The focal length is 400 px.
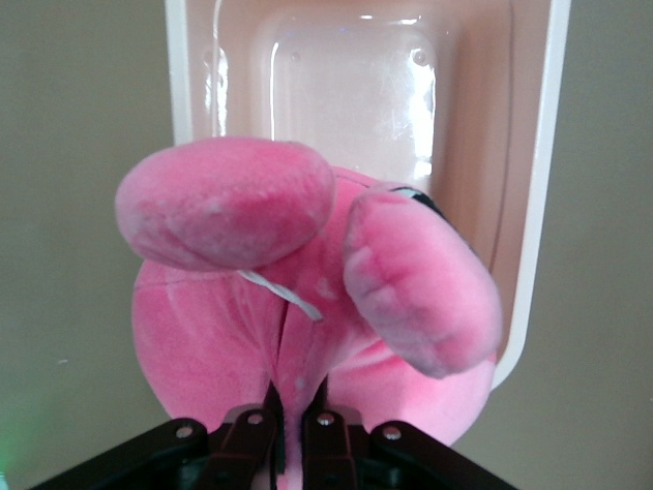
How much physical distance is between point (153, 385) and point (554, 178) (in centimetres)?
39.1

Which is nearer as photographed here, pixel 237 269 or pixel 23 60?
pixel 237 269

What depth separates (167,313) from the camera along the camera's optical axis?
0.16 meters

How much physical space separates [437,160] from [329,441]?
0.33 m

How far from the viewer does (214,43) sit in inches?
12.38

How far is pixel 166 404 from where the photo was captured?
162 mm

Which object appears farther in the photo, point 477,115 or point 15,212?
point 15,212

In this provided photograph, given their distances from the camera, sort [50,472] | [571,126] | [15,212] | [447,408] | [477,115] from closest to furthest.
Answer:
1. [447,408]
2. [477,115]
3. [571,126]
4. [15,212]
5. [50,472]

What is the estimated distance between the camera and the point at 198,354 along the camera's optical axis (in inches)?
6.05

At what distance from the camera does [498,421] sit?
0.46 m

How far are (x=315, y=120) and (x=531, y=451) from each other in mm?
450

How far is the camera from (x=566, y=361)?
43.7 centimetres

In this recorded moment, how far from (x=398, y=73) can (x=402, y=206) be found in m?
0.28

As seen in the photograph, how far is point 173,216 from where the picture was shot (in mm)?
121

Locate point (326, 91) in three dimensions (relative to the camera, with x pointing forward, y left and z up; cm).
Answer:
(37.3, 0.0, 14.3)

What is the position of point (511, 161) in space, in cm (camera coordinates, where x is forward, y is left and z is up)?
(28.1, -13.1, 5.9)

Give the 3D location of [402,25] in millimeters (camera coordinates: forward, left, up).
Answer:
(358, -68, 198)

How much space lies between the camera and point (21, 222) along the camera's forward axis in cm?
41.8

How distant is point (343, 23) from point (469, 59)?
11.7cm

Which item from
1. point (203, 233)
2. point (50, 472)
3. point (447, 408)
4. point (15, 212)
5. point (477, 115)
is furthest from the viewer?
point (50, 472)

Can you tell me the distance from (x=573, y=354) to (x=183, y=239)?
0.46 metres

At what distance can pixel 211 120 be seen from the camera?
1.062ft

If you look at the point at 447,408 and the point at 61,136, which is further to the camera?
the point at 61,136
